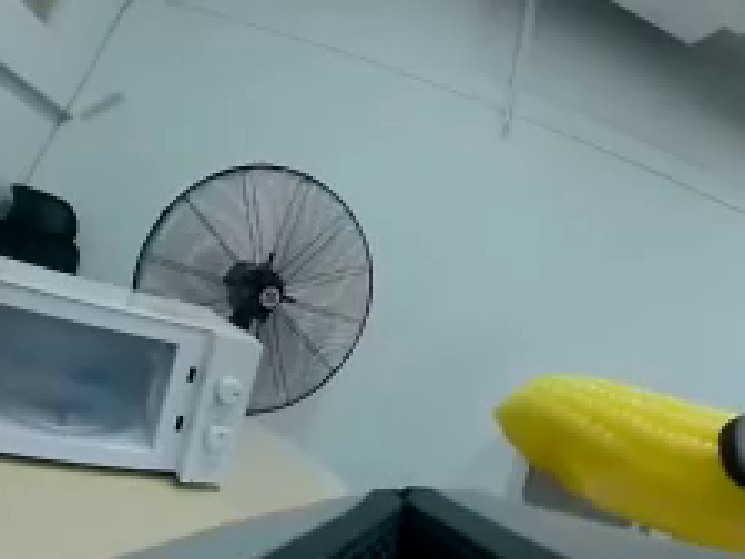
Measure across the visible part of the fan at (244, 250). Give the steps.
Physical size ≈ 71.5 cm
Endpoints: (190, 191), (343, 357)
Size in the image = sqrt((343 - 190)^2 + (357 - 191)^2) = 226 px
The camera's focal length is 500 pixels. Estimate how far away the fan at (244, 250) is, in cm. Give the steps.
Distance from the camera = focal length * physical size / size in the image = 500 * 71.5 / 226 = 158.2 cm
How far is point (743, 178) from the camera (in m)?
2.594
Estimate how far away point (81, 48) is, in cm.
168.6
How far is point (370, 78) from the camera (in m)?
2.148
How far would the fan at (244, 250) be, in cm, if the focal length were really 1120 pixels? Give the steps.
Distance from the camera = focal length * physical size / size in the image = 1120 * 71.5 / 226 = 354.3 cm
